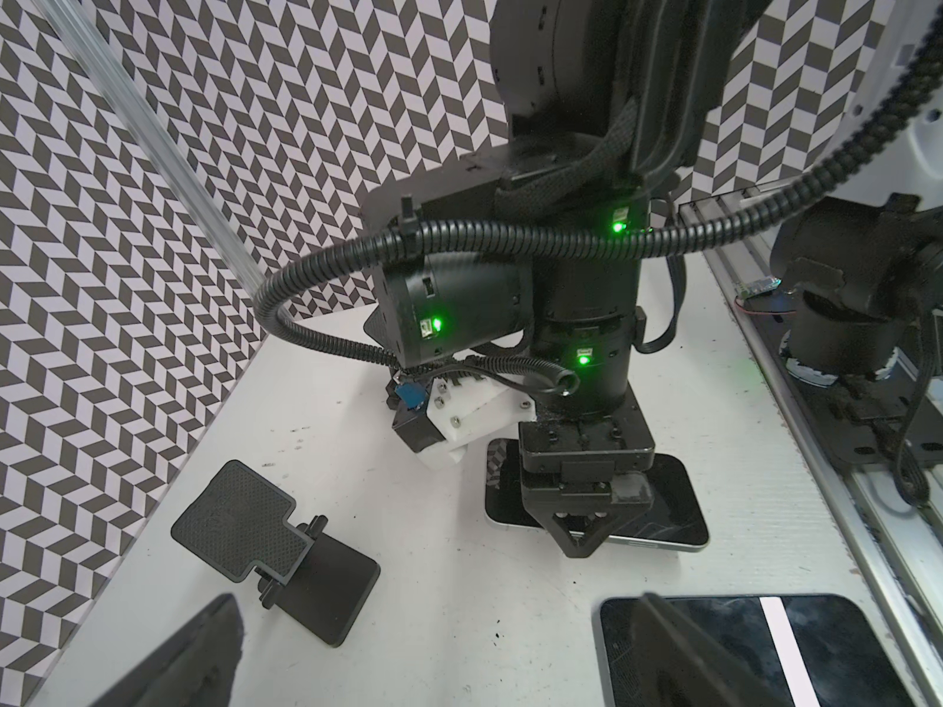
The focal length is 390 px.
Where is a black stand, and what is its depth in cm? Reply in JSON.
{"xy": [317, 578], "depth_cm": 35.7}
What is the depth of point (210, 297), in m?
0.662
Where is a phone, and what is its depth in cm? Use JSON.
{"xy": [671, 526], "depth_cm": 28.5}
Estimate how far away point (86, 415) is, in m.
0.488
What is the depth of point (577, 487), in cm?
20.8
